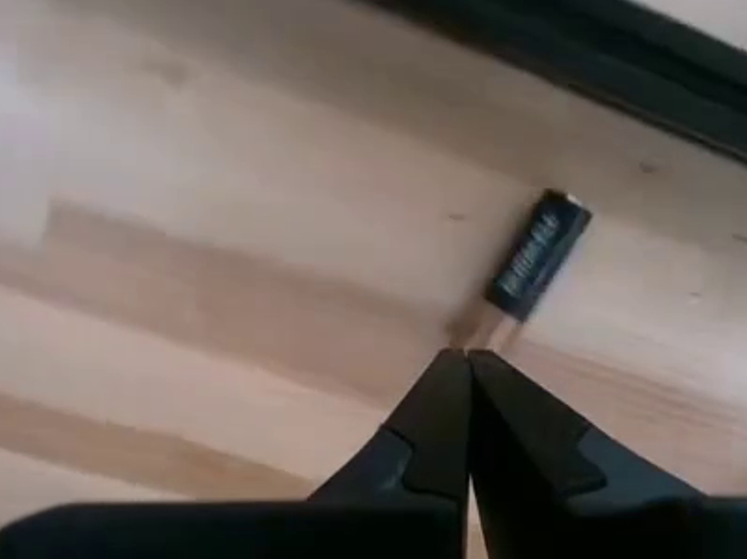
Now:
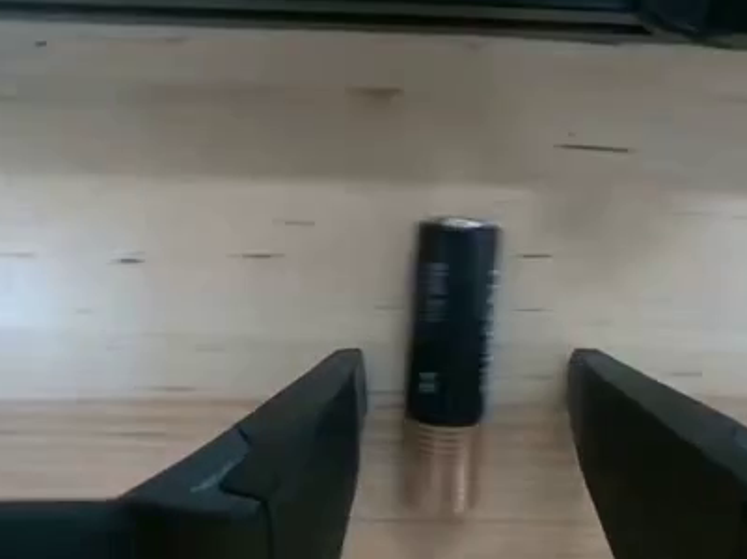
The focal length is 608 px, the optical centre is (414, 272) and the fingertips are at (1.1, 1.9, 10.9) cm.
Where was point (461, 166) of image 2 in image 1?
[669, 224]
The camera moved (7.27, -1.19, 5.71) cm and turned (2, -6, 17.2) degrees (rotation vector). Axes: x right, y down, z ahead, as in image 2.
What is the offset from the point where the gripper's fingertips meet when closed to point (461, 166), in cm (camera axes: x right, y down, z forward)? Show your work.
Same point in image 1: (669, 224)
Lens distortion: small
Corrected for the turn = (669, 224) rotated by (-2, 6, -17.2) degrees = (721, 157)
Parallax in x = 721 - 461 = 260 px
Pixels from centre = 721 - 414 = 307 px
Depth = (focal length * move right - pixels from centre * move ahead) / parallax = (608 * 7.27 - 307 * 5.71) / 260 = (4420.16 - 1752.97) / 260 = 2667.19 / 260 = 10.3 cm
Right of the camera = (x - centre x) * depth / focal length = (461 - 414) * 10.3 / 608 = 0.8 cm
Down from the camera = (y - centre y) * depth / focal length = (166 - 272) * 10.3 / 608 = -1.8 cm
From the fingertips = (right, down, depth) - fingertips = (0.8, -1.8, 10.3) - (1.1, 1.9, 10.9) = (-0.3, -3.7, -0.6) cm
Between the fingers? no
